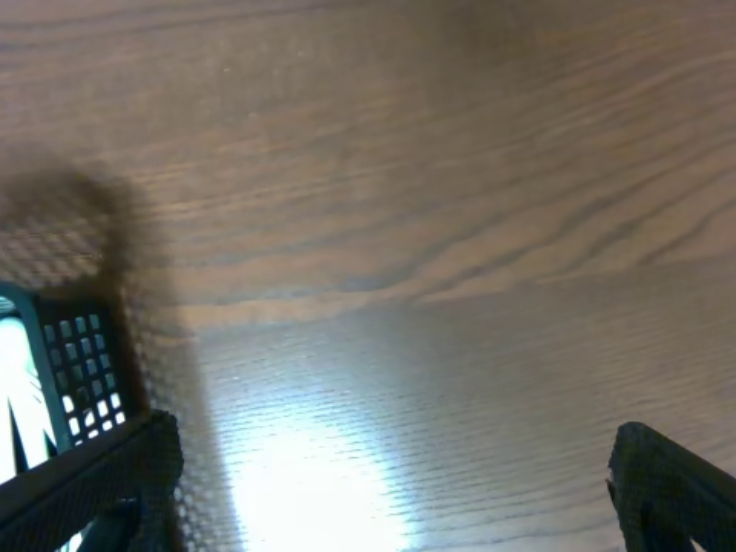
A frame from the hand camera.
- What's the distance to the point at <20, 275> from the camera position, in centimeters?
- 32.8 centimeters.
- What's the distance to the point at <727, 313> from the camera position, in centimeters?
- 30.4 centimeters.
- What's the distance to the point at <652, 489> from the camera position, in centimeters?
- 7.8 centimeters.
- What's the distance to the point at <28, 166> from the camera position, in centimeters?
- 32.4 centimeters.
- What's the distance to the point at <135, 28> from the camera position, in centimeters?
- 31.4 centimeters.
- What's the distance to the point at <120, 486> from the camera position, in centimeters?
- 8.0 centimeters.
